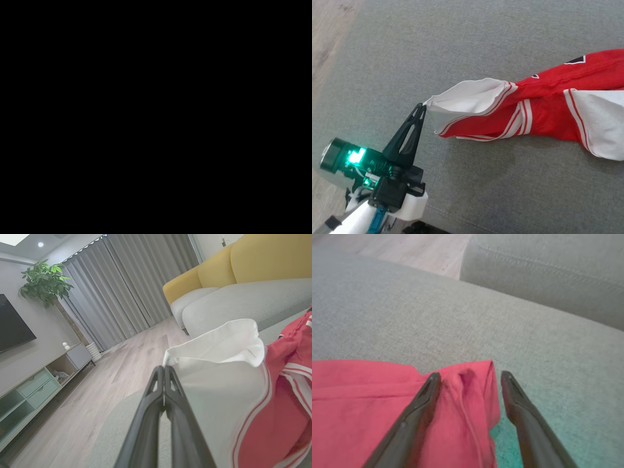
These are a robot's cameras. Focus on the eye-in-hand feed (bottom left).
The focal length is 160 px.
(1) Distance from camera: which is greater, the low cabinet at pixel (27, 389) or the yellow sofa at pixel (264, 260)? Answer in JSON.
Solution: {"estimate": "low cabinet"}
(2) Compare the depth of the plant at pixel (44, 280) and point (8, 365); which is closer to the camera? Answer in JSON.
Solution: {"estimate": "point (8, 365)"}
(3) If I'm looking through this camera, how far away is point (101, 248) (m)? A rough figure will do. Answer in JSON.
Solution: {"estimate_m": 3.2}
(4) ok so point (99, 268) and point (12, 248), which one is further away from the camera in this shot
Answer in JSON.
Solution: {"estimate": "point (99, 268)"}
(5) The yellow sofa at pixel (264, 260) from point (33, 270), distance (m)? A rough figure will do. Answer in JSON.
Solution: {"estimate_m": 3.2}
